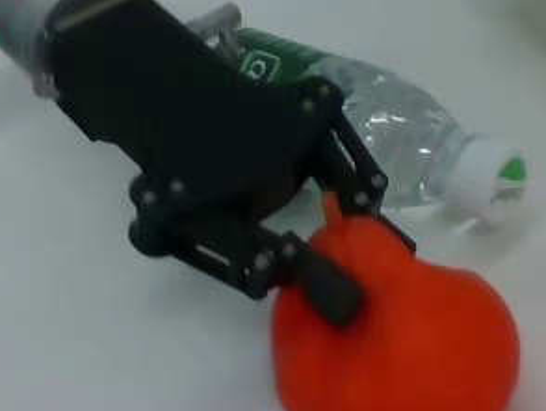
The orange at pixel x=402, y=369 has a depth from the camera of 32.8 centimeters.
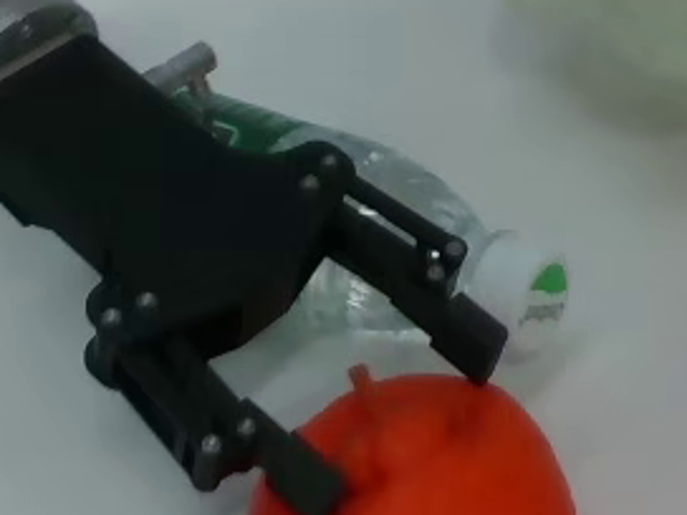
The bottle at pixel x=445, y=200 has a depth from the camera of 47.3 centimeters.
